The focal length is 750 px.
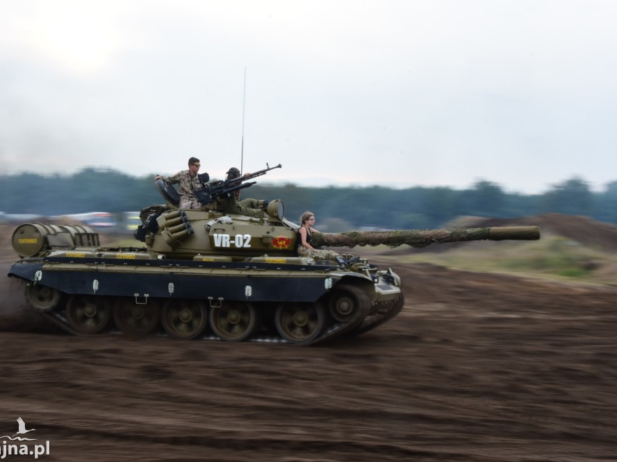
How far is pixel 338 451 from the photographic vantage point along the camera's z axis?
7.03 meters

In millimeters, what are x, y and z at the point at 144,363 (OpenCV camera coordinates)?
(-2398, 1941, 11008)

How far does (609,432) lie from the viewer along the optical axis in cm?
791

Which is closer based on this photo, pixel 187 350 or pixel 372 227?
pixel 187 350

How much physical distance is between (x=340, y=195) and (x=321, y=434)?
3514 cm

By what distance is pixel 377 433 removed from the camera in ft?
25.1

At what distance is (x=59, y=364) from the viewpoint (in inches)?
428

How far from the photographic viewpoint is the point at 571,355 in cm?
1238

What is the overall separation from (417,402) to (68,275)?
7.50 metres

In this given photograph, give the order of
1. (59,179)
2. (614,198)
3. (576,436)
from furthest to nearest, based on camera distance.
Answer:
(614,198) > (59,179) > (576,436)

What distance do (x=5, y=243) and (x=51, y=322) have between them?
13818 millimetres

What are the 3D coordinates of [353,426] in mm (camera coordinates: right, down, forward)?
(469, 2047, 7900)

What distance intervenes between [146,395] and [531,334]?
338 inches

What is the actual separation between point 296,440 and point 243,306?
20.0 ft

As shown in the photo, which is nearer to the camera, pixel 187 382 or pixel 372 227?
pixel 187 382

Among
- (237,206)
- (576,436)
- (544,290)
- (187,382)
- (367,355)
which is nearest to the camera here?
(576,436)

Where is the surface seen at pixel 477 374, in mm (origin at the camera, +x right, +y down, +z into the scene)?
(2370, 2020, 10579)

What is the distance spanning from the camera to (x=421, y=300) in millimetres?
20604

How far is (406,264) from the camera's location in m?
28.1

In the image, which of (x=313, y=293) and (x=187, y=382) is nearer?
(x=187, y=382)

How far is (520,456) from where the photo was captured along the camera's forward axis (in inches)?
275

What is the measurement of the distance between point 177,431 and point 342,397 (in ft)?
7.57

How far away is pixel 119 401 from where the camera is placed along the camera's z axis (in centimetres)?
876
